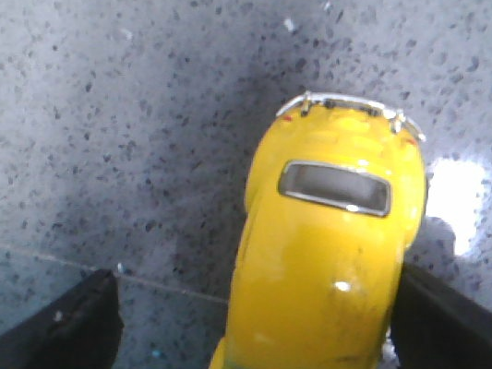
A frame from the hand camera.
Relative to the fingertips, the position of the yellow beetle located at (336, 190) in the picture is higher.
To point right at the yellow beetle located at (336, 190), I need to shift 18 mm right and 39 mm up.
